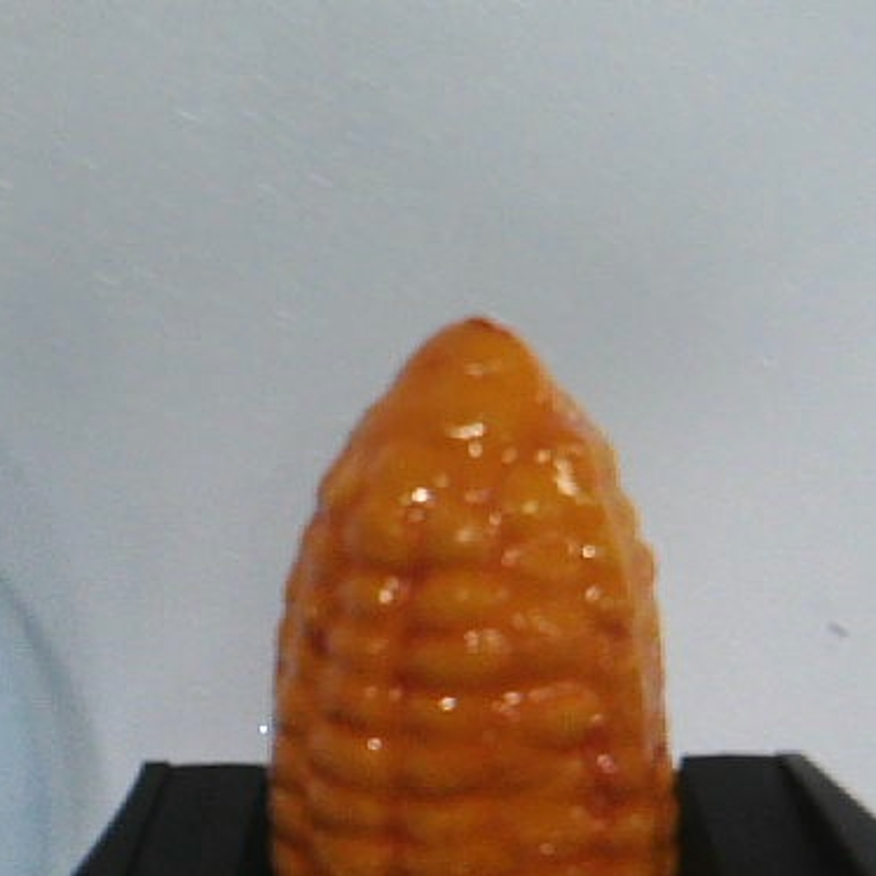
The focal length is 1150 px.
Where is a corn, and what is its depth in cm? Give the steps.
Location: (476, 813)
Endpoints: (277, 721), (661, 721)
Size in pixels = 661 − 277 = 384 px
Actual size ≈ 3.4 cm
Distance = focal length × actual size / size in pixels = 1150 × 3.4 / 384 = 10.2 cm
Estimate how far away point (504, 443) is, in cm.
9.8
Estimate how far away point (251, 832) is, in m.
0.10
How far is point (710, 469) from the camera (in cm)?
22.3
